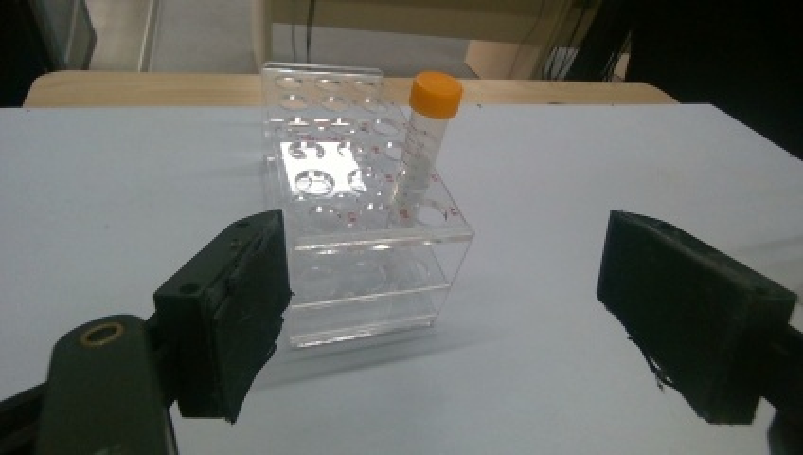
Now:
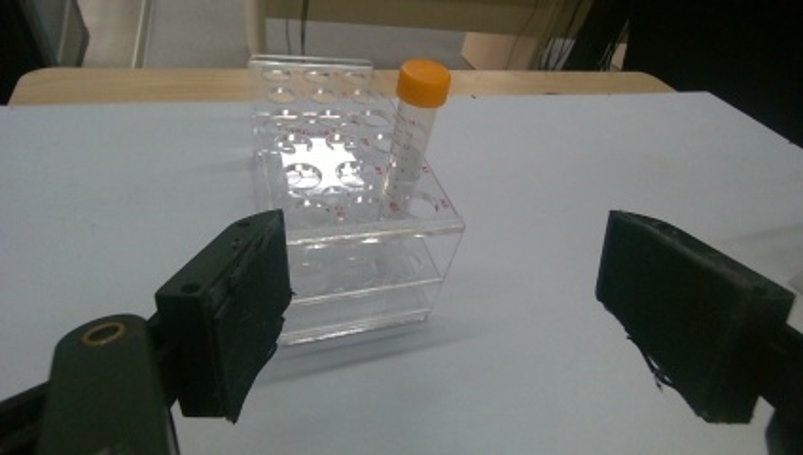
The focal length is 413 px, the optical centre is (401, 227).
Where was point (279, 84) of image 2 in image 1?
[291, 91]
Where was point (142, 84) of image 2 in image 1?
[153, 88]
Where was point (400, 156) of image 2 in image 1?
[411, 164]
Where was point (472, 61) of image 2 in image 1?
[476, 69]
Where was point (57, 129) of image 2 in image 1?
[71, 132]
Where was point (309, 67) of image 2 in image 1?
[320, 75]
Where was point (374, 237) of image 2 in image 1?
[383, 244]
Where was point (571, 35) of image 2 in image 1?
[574, 44]
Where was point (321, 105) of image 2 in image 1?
[332, 112]
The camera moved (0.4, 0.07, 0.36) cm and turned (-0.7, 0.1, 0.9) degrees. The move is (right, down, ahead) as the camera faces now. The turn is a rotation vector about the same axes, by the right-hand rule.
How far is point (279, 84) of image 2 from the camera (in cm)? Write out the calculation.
Same point in image 1: (291, 91)
Lens distortion: small
Corrected for the turn = (291, 91) rotated by (0.7, -0.1, -0.9) degrees = (288, 87)
Parallax in x = 288 - 279 = 9 px, too small to triangulate
Estimated depth: about 23.8 cm
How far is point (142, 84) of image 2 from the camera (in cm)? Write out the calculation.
Same point in image 1: (153, 88)
Lens distortion: small
Corrected for the turn = (153, 88) rotated by (0.7, -0.1, -0.9) degrees = (149, 86)
Parallax in x = 149 - 142 = 7 px, too small to triangulate
Estimated depth: about 37.1 cm
